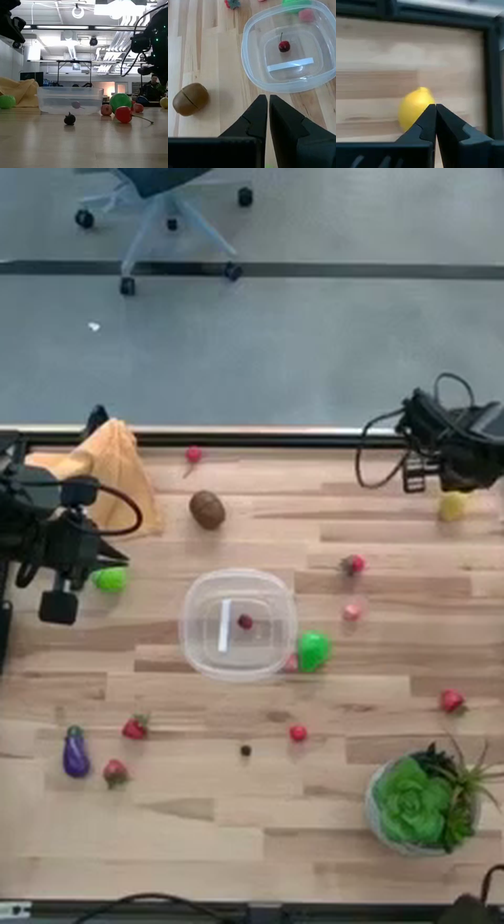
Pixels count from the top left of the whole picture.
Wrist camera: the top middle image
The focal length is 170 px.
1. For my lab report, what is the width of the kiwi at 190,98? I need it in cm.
6.3 cm.
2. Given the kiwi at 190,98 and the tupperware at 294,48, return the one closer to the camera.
The kiwi.
